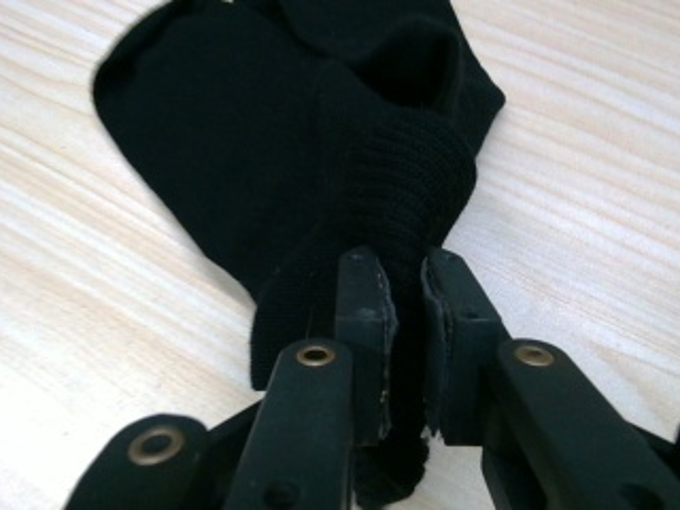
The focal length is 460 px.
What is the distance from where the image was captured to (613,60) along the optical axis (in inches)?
7.97

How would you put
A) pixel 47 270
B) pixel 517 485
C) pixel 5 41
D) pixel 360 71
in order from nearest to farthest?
pixel 517 485
pixel 47 270
pixel 360 71
pixel 5 41

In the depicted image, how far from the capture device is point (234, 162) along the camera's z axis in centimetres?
18.7

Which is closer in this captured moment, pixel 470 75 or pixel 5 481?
pixel 5 481

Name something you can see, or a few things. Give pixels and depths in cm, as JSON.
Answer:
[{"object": "black sock", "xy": [258, 160], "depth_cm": 18.7}]

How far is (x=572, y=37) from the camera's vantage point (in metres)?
0.21

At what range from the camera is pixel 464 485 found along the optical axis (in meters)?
0.14

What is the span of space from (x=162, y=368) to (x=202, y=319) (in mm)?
21

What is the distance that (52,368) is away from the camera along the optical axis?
0.16 meters

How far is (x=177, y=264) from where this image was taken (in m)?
0.17

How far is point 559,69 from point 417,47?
0.225 ft

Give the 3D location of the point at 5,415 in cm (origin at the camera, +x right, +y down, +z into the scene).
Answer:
(-11.2, 5.4, 15.7)

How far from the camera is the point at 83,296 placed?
0.562 feet

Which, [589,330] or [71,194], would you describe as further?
[71,194]

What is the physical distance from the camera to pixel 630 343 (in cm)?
15.9

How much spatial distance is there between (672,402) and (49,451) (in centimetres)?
20.7

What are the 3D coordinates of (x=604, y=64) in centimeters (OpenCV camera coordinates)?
(11.9, -8.6, 20.2)

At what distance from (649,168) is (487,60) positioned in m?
0.08
